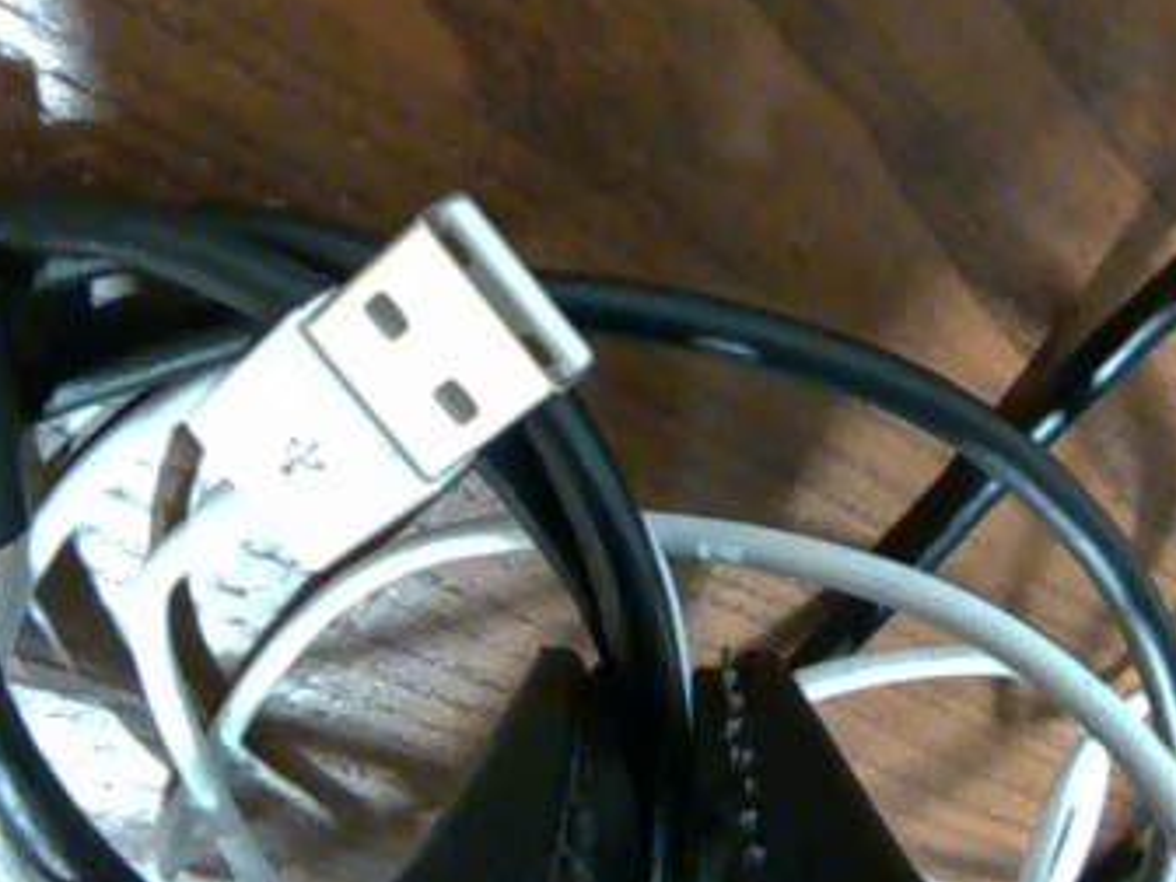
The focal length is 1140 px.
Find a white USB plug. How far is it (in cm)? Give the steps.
Position in the image: (418, 362)
Edge pixels: (312, 309), (448, 482)
Apparent size = sqrt((448 - 312)**2 + (482 - 309)**2) = 220 px
Physical size ~ 1.3 cm
Depth = focal length * physical size / apparent size = 1140 * 1.3 / 220 = 6.7 cm
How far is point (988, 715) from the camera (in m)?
0.133
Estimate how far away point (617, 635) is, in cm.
8.4
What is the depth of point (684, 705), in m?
0.087
